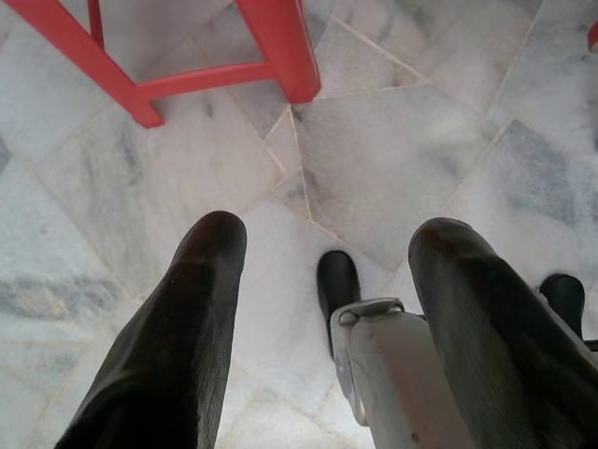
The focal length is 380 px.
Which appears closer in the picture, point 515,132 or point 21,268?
point 515,132

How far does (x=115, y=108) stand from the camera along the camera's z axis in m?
0.69

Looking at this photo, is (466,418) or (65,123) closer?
(466,418)

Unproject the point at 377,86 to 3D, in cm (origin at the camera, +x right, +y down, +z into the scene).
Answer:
(12.9, -23.7, 65.7)

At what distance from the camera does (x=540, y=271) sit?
0.63m

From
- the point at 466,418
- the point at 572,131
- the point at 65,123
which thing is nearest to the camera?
the point at 466,418

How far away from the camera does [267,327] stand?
0.66m

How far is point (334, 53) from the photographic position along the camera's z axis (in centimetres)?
66.3

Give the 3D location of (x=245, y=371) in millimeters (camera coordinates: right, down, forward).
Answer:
(-100, 258, 666)

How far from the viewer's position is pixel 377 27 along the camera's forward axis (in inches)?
25.96

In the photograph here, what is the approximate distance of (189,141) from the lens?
0.68m

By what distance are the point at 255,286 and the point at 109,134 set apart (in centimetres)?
38.5

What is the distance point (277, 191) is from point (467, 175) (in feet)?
1.06

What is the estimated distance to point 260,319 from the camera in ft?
2.18

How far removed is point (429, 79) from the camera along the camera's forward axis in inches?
25.66

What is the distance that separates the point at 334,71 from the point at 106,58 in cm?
35.9

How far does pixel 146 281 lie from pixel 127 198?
0.501ft

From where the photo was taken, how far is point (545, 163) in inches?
25.05

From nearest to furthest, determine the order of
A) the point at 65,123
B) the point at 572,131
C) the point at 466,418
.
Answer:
the point at 466,418 → the point at 572,131 → the point at 65,123

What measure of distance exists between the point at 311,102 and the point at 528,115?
14.44 inches

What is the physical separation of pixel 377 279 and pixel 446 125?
28.6cm

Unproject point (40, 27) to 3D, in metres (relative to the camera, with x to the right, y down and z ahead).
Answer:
(-0.277, -0.208, 0.402)

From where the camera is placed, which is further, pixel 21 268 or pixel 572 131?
pixel 21 268
